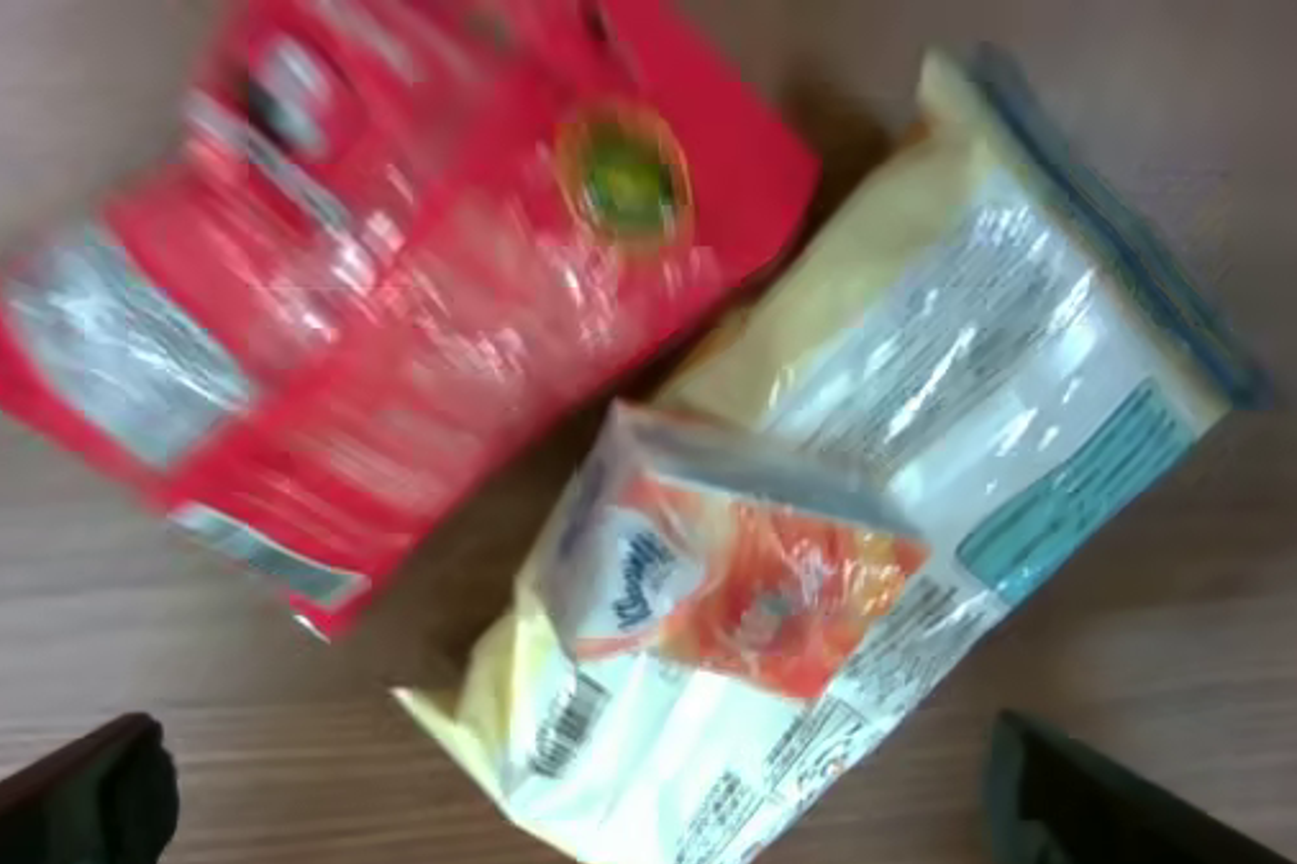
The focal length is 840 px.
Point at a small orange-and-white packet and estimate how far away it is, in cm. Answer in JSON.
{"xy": [744, 578], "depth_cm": 17.2}
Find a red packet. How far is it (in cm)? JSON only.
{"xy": [401, 308], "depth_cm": 14.6}
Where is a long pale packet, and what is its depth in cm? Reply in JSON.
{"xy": [988, 385], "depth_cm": 18.7}
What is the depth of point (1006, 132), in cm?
16.4
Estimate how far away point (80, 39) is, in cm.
15.8
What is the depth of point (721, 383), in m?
0.181
